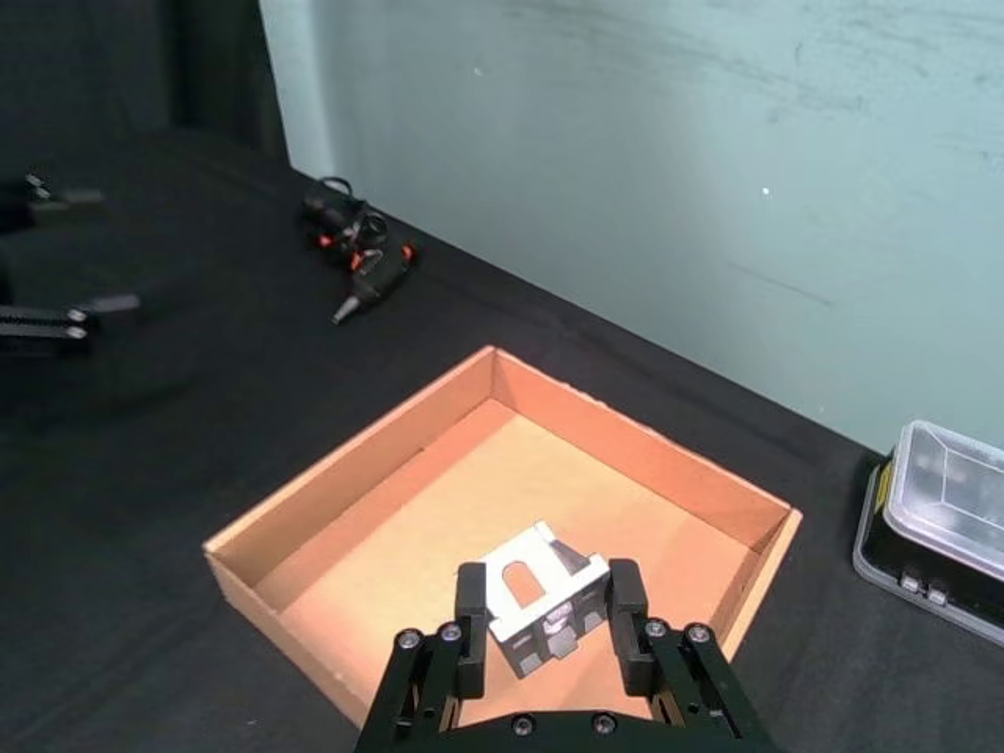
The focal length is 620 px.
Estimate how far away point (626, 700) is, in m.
0.267
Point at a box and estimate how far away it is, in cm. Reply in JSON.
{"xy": [929, 545], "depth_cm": 29.9}
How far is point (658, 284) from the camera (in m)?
0.768
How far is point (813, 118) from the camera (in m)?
0.572
